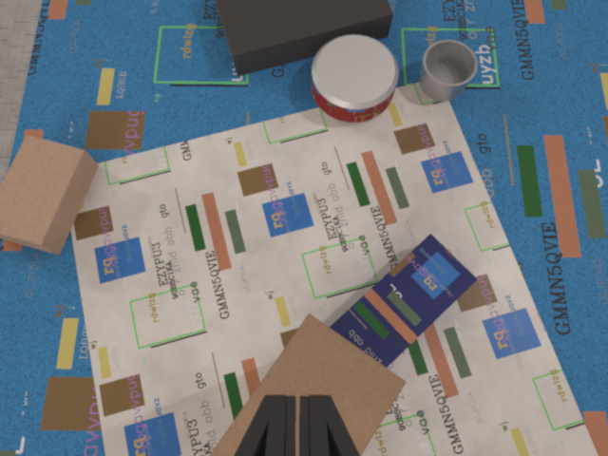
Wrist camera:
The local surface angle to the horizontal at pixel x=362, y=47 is 0°.
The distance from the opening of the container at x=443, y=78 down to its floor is 0.027 meters.
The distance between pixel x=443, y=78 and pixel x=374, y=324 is 0.270 meters.
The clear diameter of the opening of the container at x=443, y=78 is 0.048 meters.
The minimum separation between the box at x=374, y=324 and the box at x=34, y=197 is 0.256 meters.
